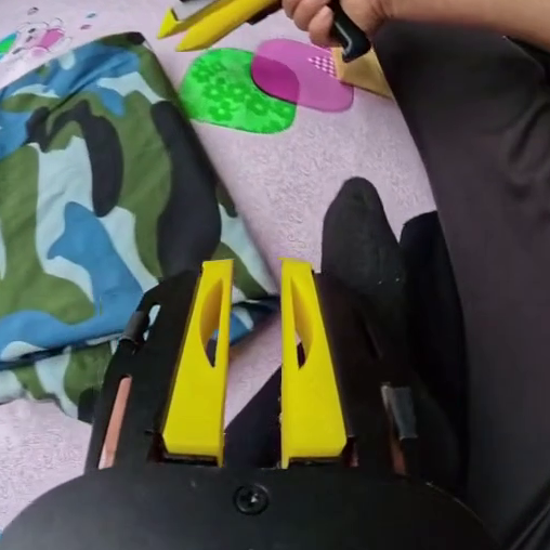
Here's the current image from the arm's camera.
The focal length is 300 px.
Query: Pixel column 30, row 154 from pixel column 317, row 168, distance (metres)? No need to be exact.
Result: 0.28 m.
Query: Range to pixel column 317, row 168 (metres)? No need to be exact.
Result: 0.30 m.
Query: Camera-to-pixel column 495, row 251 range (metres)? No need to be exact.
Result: 0.21 m.
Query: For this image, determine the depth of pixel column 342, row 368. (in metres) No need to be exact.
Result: 0.08 m.
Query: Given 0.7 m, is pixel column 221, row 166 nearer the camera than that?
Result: Yes.
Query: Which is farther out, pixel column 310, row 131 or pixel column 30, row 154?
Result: Pixel column 310, row 131.
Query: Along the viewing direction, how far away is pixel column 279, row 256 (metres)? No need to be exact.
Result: 0.27 m.
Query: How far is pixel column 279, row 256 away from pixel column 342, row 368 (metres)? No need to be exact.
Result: 0.19 m.
